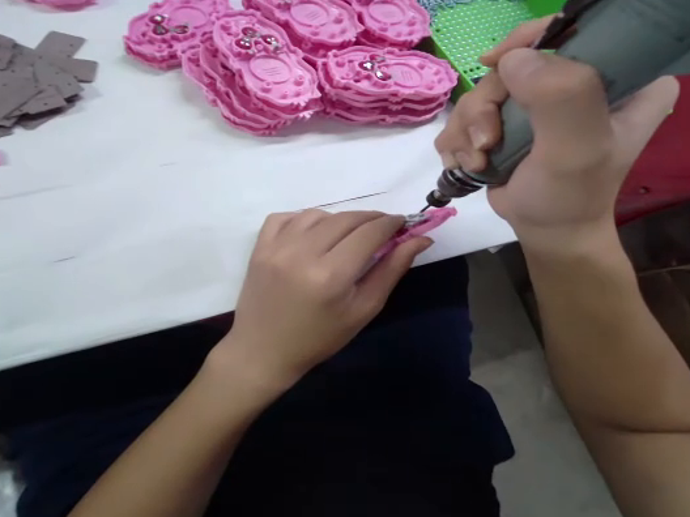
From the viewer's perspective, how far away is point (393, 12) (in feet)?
0.886

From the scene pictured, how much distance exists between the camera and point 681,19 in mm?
95

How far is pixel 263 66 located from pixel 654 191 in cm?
34.2

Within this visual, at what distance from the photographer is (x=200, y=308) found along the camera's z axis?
10.60 inches

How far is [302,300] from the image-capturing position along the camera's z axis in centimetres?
21.7

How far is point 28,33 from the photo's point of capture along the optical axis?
10.65 inches

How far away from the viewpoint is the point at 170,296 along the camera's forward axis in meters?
0.267

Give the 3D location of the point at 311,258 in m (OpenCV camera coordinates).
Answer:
(-0.017, -0.001, 0.213)

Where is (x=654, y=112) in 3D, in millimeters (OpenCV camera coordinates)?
(115, -71, 142)

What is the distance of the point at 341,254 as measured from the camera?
0.215 metres

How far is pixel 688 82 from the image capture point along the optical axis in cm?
36.8

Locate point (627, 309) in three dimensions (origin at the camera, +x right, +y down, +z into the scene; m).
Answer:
(0.145, 0.034, 0.220)

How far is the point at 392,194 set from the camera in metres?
0.288
